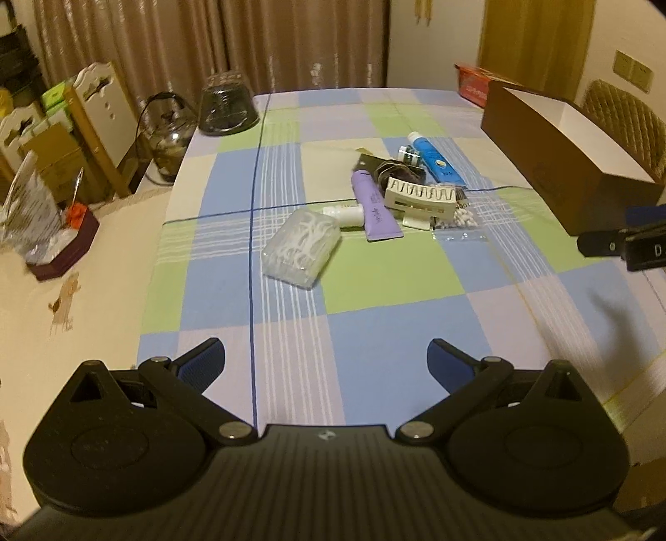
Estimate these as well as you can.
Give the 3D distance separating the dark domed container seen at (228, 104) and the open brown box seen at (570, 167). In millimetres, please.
574 millimetres
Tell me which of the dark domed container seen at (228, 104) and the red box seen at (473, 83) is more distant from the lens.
The red box sits farther back.
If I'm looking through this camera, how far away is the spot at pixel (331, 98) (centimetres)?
63.4 centimetres, roughly.
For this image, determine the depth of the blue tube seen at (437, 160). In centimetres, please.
43.1 centimetres, roughly.
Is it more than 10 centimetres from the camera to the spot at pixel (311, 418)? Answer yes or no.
Yes.
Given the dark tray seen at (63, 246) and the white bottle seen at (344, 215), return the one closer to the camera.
The white bottle, by the look of it.
